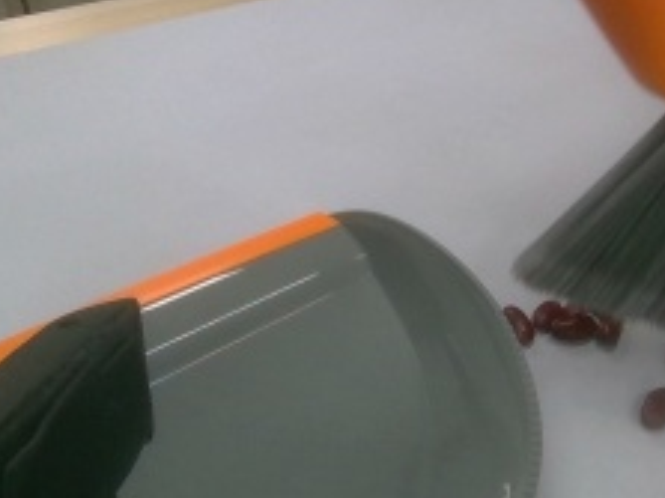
Is the spot at (28, 177) farther from the camera than the pan at (329, 421)?
Answer:
Yes
How much distance lies between the pan at (329, 421) and the spot at (40, 493), point to point? (in cm) No need to be exact. Spell it out.
Answer:
Thirteen centimetres
Is the spot at (535, 93) farther from the camera than the spot at (40, 493), or is it the other way around?
Answer:
The spot at (535, 93)
How much distance separates the camera from the spot at (332, 123)? (in cm) No need to be exact. Spell it out.
Answer:
Thirty-one centimetres
